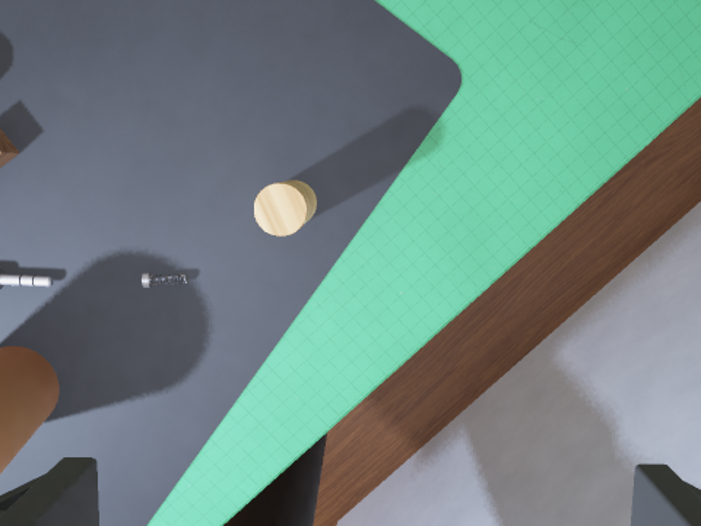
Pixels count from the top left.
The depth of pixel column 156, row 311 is 42.0 cm.
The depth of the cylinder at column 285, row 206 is 34.4 cm.
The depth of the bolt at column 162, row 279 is 41.0 cm.
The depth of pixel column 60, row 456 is 43.5 cm.
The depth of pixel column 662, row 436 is 78.2 cm.
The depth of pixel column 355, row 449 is 131.3 cm.
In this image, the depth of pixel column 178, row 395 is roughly 42.7 cm.
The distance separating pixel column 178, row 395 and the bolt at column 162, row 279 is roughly 7.4 cm.
